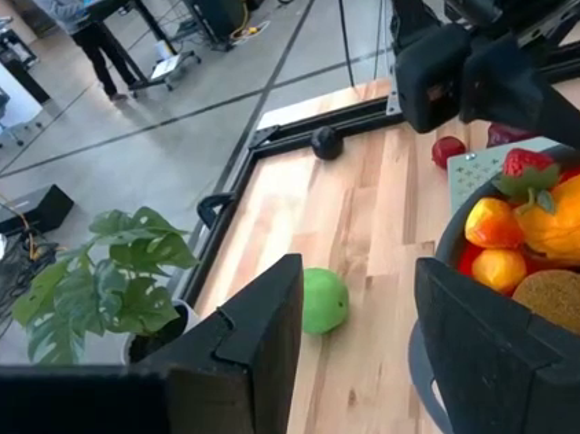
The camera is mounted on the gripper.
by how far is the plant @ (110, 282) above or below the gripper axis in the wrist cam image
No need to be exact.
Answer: 17 centimetres down
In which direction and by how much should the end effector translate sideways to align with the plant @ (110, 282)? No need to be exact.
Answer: 21 centimetres left
